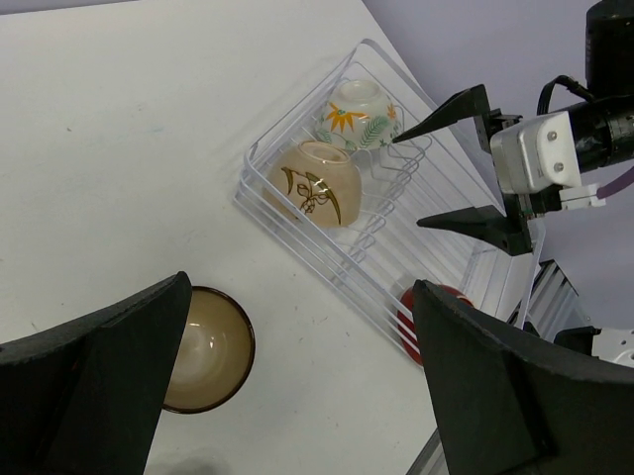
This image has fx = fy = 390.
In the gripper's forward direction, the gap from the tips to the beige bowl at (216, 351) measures 3.3in.
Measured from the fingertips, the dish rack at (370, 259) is 16.5in away.
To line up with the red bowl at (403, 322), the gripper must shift right.
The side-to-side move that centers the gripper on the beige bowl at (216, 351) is 3.9in to the left.
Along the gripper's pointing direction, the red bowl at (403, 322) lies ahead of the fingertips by 6.4in.
